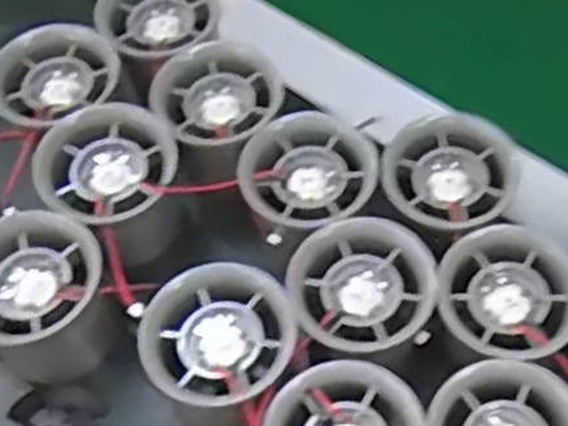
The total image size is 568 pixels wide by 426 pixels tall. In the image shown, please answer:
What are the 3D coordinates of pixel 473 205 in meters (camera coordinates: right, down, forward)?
(0.079, -0.003, 0.360)

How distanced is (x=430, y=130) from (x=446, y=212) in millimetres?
38

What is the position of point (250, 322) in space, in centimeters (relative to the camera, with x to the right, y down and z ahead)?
(-1.3, 4.3, 34.1)

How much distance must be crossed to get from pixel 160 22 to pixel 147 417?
183 mm

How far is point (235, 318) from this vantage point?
0.343 meters

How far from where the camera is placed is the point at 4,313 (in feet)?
1.152

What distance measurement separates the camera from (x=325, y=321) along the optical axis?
33.4 centimetres

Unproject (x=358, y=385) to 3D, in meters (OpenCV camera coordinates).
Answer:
(0.027, 0.064, 0.322)

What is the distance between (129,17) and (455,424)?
0.792 ft

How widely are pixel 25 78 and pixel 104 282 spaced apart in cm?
11.6

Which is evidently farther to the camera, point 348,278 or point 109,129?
point 109,129

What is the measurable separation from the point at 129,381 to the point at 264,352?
3.23 inches

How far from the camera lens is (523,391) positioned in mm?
316

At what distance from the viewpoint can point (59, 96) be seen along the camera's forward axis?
1.318ft

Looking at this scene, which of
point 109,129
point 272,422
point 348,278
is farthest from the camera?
point 109,129

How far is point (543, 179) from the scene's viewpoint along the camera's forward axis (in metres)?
0.358

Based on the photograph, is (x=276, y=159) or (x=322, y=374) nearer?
(x=322, y=374)

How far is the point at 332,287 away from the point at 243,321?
0.122 feet

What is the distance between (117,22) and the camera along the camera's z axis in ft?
1.374

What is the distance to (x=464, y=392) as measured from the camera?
12.45 inches

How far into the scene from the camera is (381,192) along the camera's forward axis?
36.3 centimetres

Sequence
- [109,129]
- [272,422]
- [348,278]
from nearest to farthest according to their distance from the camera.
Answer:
[272,422]
[348,278]
[109,129]
